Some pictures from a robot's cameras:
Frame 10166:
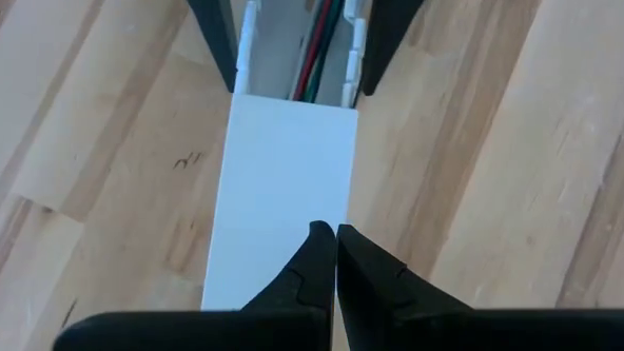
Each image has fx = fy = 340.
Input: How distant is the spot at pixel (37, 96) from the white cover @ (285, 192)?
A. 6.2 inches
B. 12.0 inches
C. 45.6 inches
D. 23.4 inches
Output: A. 6.2 inches
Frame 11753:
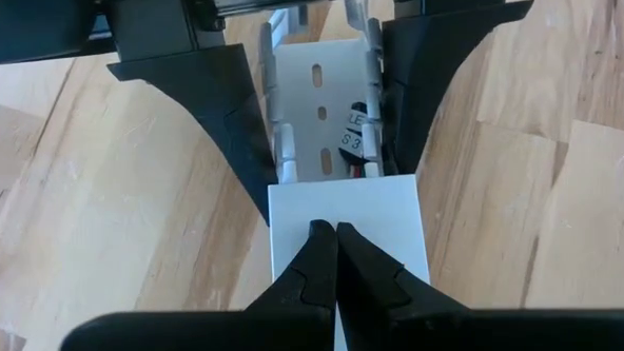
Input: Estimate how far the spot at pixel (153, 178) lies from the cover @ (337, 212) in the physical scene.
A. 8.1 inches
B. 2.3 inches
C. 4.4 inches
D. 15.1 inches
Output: C. 4.4 inches
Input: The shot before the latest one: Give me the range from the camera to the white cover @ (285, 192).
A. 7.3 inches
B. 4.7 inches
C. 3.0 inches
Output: B. 4.7 inches
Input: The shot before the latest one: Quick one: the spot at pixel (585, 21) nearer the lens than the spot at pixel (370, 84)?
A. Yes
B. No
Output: B. No
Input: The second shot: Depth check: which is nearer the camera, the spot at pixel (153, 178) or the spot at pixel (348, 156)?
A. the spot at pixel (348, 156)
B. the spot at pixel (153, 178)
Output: A. the spot at pixel (348, 156)
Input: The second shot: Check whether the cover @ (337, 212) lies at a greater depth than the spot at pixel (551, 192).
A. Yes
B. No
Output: B. No
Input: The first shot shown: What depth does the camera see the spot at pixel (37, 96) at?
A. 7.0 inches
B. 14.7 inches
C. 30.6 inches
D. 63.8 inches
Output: A. 7.0 inches
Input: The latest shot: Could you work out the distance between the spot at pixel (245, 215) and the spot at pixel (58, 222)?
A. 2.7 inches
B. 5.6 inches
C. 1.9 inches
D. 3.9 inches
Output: D. 3.9 inches
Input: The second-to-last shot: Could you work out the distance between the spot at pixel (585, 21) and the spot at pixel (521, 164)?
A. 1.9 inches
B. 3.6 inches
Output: B. 3.6 inches
